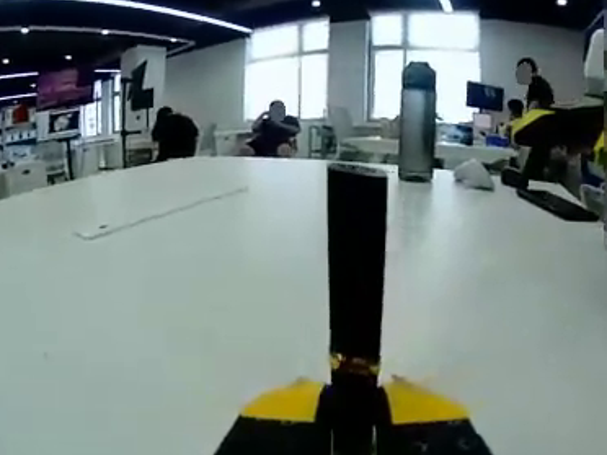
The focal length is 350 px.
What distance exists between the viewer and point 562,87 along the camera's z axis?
10.388 ft

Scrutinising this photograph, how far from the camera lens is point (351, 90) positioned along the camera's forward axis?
4729mm

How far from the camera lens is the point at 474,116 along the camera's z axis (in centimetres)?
354.1

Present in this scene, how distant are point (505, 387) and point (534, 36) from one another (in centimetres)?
488.6

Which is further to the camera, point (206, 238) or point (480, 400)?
point (206, 238)

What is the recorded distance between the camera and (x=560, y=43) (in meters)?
3.010

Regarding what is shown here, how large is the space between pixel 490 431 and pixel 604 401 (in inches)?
2.57

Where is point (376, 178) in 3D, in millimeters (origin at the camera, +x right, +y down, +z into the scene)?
(17, -12, 81)

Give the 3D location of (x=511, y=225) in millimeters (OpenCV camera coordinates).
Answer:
(252, -1, 364)

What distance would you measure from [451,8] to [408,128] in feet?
14.051

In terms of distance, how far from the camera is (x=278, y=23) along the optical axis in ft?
16.468

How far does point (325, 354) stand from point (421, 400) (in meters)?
0.088

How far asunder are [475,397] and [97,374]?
0.189 metres

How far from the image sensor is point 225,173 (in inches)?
30.79

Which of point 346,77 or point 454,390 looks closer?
point 454,390

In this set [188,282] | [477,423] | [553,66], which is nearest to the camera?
[477,423]

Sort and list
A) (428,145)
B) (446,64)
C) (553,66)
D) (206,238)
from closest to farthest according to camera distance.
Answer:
(206,238) → (428,145) → (553,66) → (446,64)

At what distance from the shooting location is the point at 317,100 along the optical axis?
16.579ft

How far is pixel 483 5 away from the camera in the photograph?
11.195 ft

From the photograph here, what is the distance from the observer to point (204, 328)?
0.196m

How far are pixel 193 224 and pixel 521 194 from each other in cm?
51.9

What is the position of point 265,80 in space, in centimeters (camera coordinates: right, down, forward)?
(-69.8, -244.0, 538.5)

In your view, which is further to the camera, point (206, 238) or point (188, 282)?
point (206, 238)
